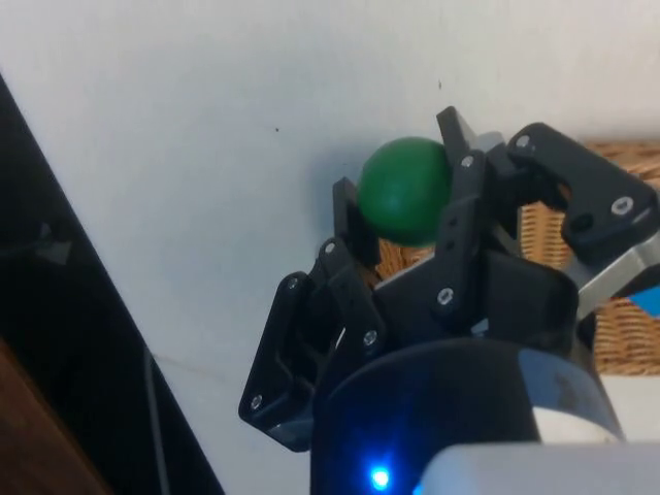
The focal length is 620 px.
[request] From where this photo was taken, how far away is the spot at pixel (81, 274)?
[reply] 168.2 cm
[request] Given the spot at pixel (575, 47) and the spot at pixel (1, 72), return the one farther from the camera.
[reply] The spot at pixel (1, 72)
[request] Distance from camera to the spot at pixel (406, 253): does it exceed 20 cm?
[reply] Yes
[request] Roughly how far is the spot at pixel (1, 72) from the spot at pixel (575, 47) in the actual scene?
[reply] 37.4 cm
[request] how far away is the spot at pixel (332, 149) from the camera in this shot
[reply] 43.7 cm
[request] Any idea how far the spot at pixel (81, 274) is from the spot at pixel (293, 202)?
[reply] 136.9 cm
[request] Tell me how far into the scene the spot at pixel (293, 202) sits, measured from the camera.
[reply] 47.3 cm
